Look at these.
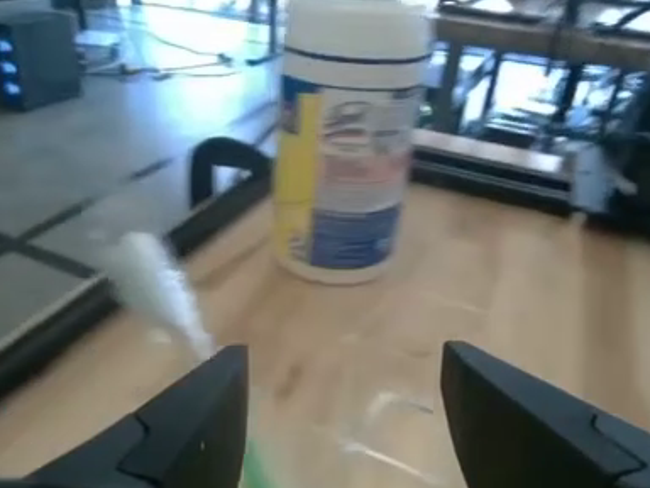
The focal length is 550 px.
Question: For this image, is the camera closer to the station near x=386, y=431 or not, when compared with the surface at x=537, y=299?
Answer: yes

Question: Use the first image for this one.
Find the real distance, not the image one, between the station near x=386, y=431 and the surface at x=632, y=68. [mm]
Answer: 1674 mm

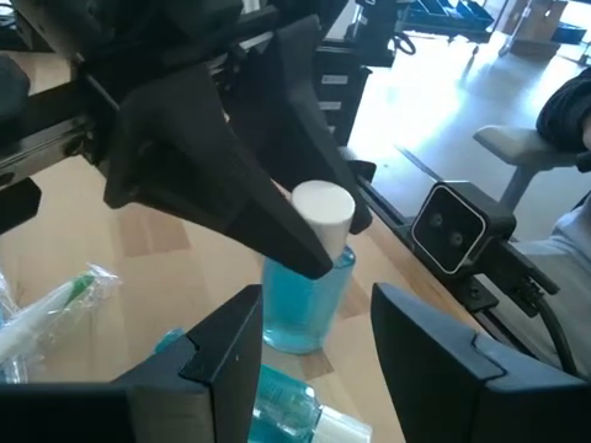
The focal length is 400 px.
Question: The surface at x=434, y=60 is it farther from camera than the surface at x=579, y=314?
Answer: yes

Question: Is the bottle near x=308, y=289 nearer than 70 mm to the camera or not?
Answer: no

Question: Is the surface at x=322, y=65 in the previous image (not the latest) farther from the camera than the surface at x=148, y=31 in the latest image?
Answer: yes

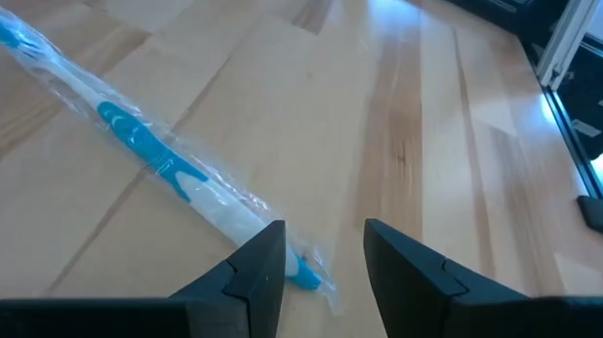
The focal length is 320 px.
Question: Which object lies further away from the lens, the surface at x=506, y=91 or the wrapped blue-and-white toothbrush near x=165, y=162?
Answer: the surface at x=506, y=91

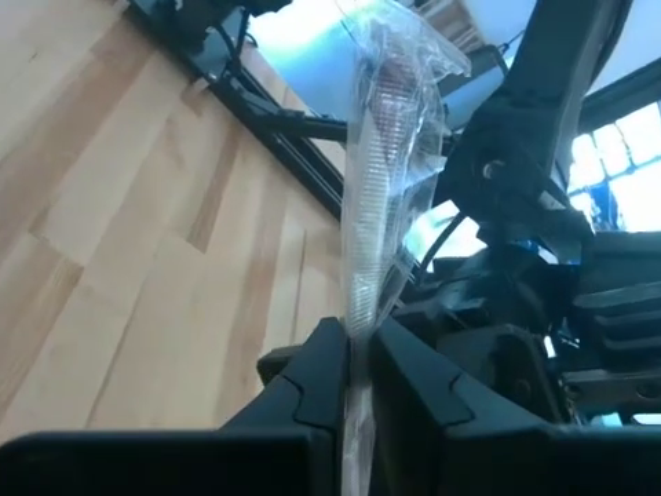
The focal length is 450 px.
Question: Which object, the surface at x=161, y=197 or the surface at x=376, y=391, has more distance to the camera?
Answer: the surface at x=161, y=197

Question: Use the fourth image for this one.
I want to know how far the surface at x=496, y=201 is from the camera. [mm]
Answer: 235 mm

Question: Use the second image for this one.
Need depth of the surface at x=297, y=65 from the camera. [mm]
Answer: 147 mm

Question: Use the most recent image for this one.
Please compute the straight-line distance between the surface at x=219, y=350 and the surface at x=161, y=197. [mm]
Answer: 145 mm

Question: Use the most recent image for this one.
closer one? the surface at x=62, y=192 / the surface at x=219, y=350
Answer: the surface at x=62, y=192

